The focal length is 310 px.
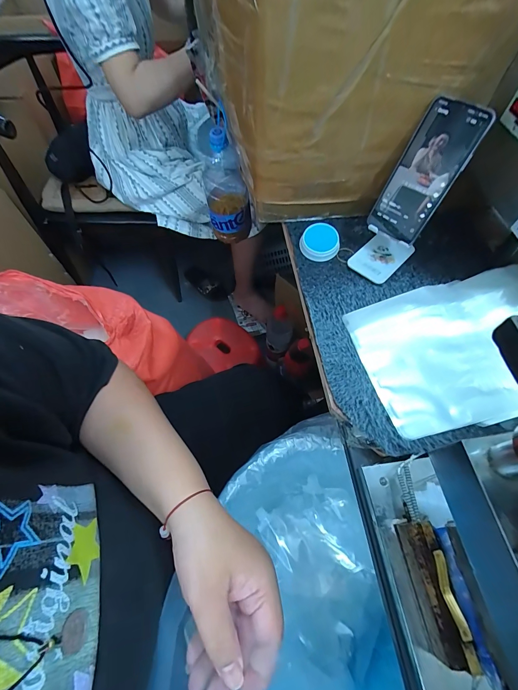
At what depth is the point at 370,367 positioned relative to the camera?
0.412 m

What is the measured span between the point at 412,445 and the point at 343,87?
435mm

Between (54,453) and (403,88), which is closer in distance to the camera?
(54,453)

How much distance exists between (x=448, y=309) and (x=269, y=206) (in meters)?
0.316

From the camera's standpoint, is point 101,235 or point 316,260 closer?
point 316,260

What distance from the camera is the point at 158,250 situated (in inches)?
43.27

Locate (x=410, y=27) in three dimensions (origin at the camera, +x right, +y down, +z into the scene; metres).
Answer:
(0.166, -0.349, 0.340)

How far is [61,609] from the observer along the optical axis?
227 mm

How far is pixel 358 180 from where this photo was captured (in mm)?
474

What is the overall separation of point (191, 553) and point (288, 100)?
504mm

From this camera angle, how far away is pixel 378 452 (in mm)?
364

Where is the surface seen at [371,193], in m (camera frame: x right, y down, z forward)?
(0.182, -0.244, 0.499)

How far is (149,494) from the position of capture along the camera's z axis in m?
0.296

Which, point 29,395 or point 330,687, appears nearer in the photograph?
point 29,395

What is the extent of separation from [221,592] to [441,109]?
557 mm

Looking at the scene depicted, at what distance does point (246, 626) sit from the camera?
0.246 metres

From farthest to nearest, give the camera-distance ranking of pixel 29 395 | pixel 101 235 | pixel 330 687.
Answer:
pixel 101 235 → pixel 330 687 → pixel 29 395

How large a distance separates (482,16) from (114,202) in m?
0.929

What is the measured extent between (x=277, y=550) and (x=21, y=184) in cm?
114.4

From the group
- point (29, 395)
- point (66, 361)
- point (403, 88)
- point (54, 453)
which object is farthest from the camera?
point (403, 88)

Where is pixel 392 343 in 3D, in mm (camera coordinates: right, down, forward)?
(181, -2, 420)

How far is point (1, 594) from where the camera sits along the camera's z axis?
0.648ft

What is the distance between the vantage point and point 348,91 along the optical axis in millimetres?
379
